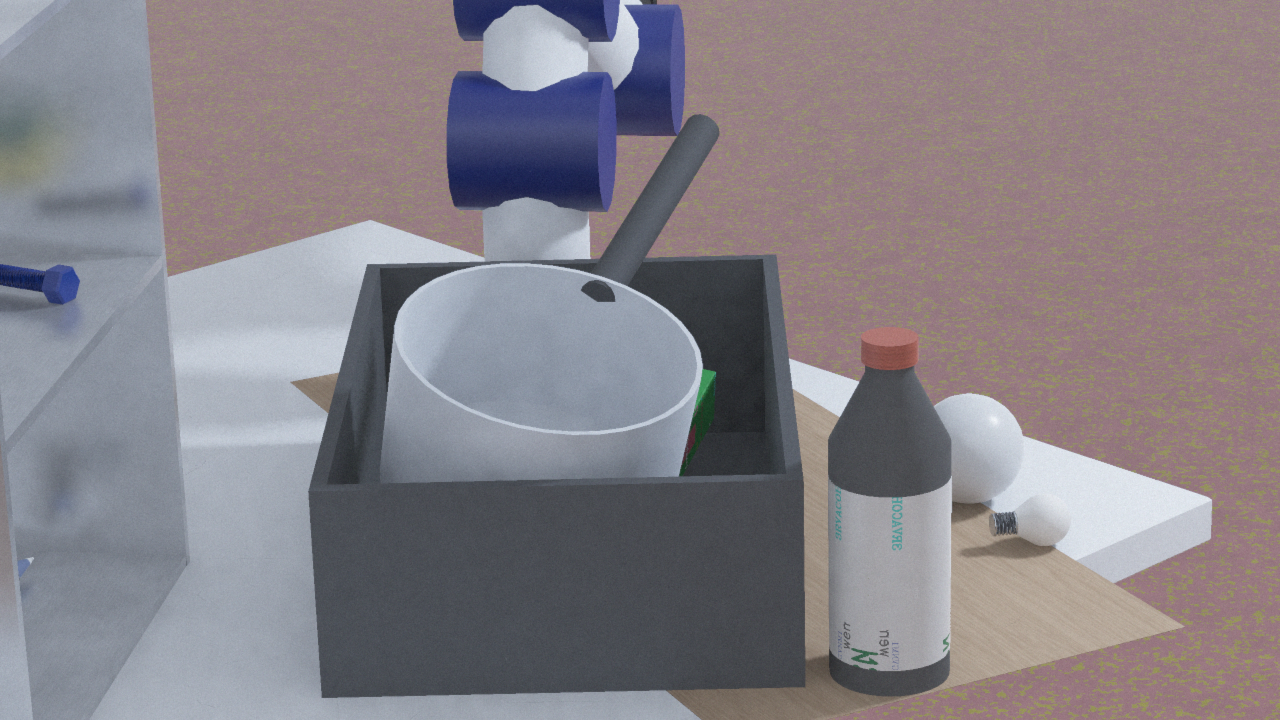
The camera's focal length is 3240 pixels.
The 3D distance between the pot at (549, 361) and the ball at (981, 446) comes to 0.27 m.
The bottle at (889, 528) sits 1.69 m from the camera.
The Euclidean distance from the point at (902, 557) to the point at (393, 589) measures 0.27 m.
